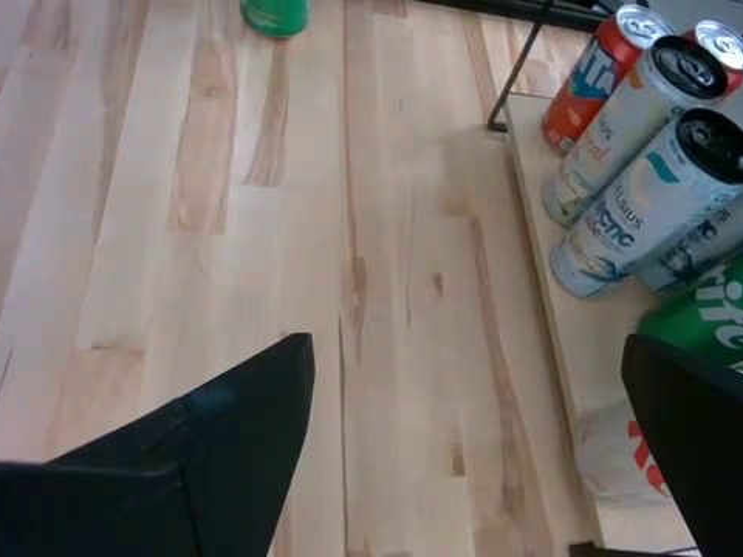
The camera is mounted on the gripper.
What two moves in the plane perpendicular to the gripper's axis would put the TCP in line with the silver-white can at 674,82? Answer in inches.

5.3 in to the right, then 2.3 in up

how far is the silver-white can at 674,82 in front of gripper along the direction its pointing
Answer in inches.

9.1 in

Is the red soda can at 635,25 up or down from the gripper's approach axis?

up

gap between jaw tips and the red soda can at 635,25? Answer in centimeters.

36.6 cm

